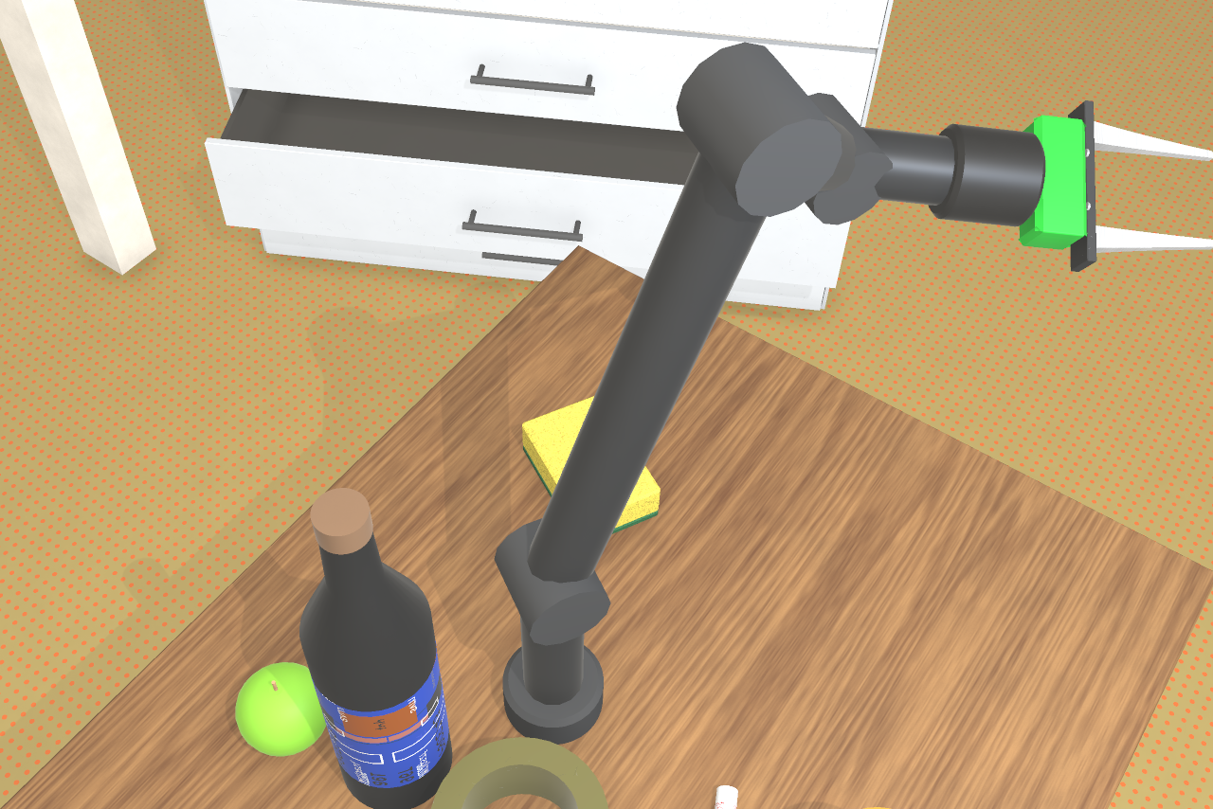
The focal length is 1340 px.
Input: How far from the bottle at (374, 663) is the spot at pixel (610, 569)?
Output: 30.4cm
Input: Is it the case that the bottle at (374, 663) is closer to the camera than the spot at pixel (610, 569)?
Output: yes
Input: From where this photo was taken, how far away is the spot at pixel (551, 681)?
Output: 88.3cm
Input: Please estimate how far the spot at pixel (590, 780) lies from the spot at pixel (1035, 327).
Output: 145.8cm
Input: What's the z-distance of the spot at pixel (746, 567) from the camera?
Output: 102.2cm
